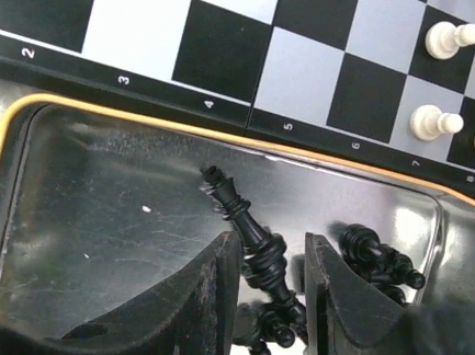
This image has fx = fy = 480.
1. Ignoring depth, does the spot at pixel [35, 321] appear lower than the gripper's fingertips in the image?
yes
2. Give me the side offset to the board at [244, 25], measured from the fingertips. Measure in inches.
left: 0.5in
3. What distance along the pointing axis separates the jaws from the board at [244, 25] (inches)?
3.2in
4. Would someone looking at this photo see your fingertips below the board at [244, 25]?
yes
